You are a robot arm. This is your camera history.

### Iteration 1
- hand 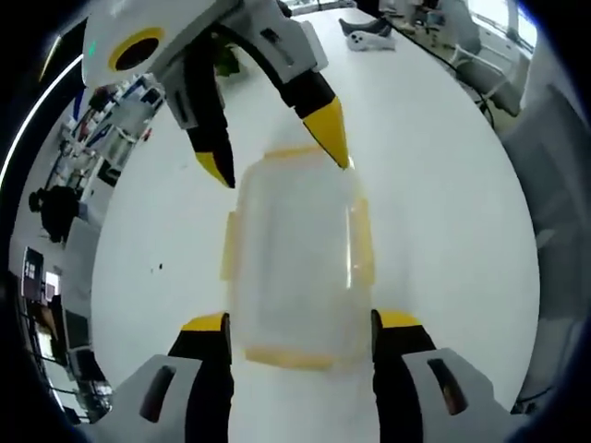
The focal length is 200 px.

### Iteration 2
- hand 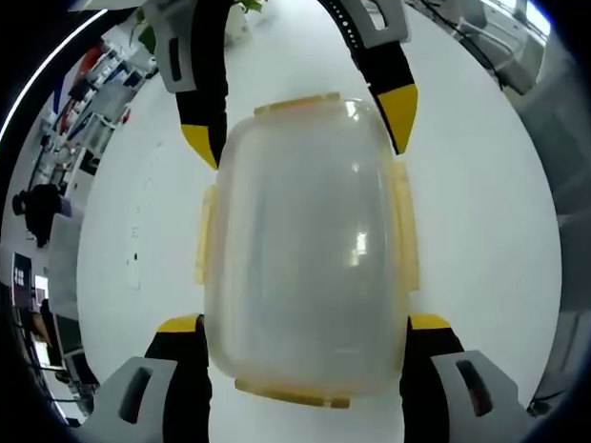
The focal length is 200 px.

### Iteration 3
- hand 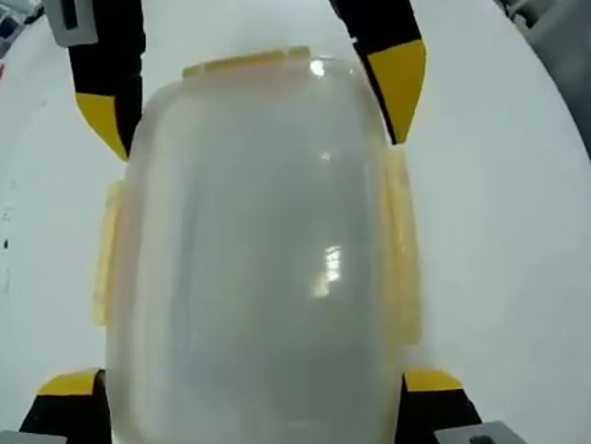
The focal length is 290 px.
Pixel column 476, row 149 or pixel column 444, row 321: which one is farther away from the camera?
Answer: It would be pixel column 476, row 149.
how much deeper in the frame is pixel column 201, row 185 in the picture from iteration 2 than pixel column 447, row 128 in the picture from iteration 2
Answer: Approximately 7.2 cm.
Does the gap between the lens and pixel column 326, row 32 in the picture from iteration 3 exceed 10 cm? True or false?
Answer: true
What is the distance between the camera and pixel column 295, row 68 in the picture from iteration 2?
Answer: It's 24.1 cm away.
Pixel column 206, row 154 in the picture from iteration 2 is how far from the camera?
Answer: About 13.0 cm from the camera.
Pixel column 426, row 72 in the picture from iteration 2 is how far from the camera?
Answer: Depth: 17.5 cm.
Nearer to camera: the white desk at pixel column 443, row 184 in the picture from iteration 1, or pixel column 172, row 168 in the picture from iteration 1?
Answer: The white desk at pixel column 443, row 184 in the picture from iteration 1, I think.
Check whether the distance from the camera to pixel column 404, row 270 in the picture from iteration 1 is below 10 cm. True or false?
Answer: false
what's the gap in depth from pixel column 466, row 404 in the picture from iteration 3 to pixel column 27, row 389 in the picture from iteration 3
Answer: 8.1 cm more distance.
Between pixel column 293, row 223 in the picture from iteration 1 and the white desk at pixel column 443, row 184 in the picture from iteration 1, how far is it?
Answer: 18.9 cm
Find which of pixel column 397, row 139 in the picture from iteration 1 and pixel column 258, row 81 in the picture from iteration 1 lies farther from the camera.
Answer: It's pixel column 258, row 81 in the picture from iteration 1.
